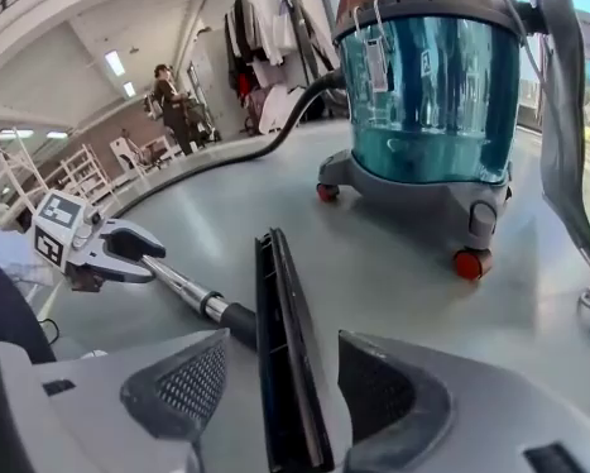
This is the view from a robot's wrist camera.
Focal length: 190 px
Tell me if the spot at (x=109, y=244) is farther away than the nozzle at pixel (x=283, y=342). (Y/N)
Y.

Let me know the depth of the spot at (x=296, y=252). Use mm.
Approx. 337 millimeters.

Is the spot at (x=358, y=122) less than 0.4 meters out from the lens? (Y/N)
Y.

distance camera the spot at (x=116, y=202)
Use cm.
Approx. 132.9 centimeters.

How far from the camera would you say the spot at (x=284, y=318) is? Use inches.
Approx. 5.4 inches.

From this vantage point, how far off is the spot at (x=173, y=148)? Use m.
Approx. 2.940 meters.

